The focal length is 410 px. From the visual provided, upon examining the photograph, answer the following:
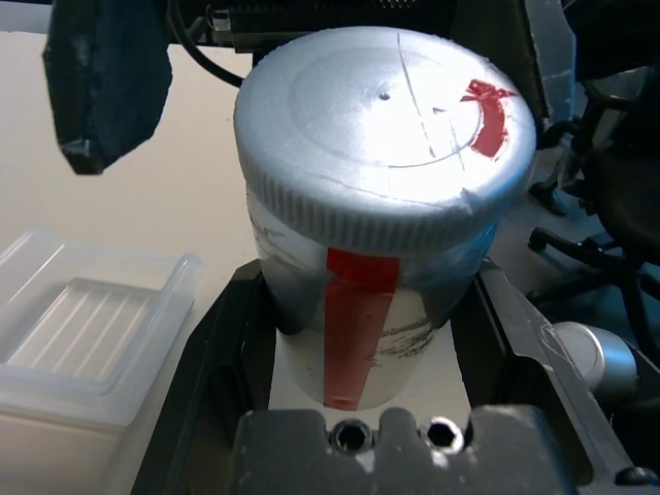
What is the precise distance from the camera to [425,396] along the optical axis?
0.231 metres

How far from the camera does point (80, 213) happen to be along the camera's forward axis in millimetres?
310

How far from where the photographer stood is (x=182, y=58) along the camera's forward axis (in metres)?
0.574

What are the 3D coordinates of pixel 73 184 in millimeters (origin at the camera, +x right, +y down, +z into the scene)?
(-213, -54, 335)

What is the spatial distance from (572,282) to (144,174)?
123.5cm

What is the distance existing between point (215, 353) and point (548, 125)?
0.081 m

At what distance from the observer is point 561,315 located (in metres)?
1.202

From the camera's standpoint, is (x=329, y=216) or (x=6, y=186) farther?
(x=6, y=186)

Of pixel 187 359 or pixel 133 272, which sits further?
pixel 133 272

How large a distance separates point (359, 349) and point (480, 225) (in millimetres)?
44

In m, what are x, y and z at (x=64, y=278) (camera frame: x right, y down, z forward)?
(-0.169, 0.019, 0.257)

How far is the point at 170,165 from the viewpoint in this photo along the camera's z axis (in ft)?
1.224

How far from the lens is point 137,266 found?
0.271 meters

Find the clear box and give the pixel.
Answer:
[87, 340]

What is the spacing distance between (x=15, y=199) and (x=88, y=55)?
1.017 ft

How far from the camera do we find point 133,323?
0.790 ft

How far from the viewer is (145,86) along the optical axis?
0.311ft
